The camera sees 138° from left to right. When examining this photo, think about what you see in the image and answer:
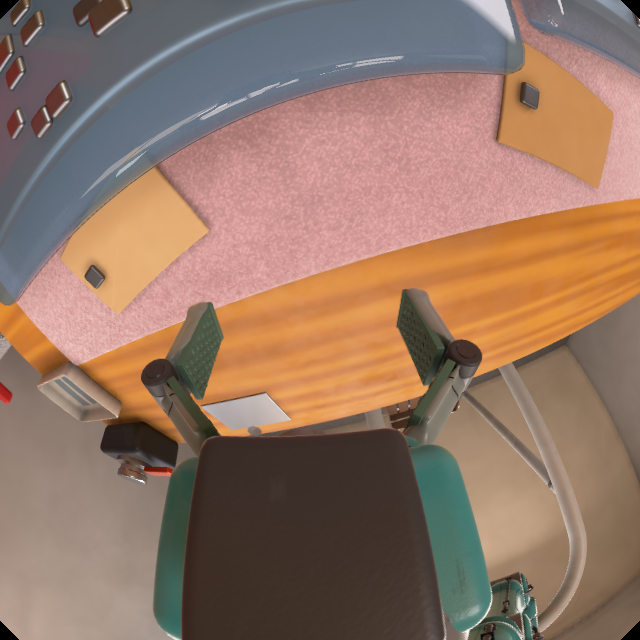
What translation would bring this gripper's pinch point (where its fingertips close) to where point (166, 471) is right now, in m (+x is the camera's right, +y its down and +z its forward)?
(-0.222, 0.229, 0.166)

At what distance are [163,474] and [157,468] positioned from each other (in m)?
0.014

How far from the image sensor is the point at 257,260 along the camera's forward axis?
18.2cm

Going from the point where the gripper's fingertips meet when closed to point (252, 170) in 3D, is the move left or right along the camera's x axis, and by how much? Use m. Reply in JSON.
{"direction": "left", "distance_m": 0.034}

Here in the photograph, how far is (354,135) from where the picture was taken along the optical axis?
0.129m

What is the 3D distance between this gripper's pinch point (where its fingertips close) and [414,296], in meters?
0.054

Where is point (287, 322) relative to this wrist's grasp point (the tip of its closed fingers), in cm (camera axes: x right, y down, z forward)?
(-2.2, 0.6, 9.4)

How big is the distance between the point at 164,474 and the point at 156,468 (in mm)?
15

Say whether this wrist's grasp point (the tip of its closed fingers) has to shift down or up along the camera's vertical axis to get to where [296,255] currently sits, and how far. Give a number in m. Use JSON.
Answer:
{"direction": "up", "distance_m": 0.042}

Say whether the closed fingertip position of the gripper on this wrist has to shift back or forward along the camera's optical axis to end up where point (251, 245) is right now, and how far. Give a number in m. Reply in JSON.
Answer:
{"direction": "forward", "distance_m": 0.037}

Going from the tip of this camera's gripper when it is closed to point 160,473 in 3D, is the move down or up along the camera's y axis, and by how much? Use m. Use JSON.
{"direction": "down", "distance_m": 0.240}

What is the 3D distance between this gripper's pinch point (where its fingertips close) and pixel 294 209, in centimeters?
7.1

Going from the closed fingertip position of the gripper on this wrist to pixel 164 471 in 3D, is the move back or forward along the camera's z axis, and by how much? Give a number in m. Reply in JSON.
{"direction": "forward", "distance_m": 0.167}

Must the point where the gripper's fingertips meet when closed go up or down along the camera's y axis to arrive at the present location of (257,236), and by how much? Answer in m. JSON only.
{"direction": "up", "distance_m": 0.053}

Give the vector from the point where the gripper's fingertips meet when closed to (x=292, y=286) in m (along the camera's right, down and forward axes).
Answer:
(-0.015, -0.022, 0.068)

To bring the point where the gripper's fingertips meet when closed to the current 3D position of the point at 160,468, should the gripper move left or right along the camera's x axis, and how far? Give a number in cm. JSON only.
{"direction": "left", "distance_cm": 23.7}

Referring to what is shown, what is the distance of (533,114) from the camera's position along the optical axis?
0.104 m

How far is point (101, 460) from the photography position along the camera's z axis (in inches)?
40.50

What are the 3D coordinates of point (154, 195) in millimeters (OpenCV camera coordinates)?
(-106, -80, 134)

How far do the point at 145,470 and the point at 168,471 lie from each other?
0.179 ft
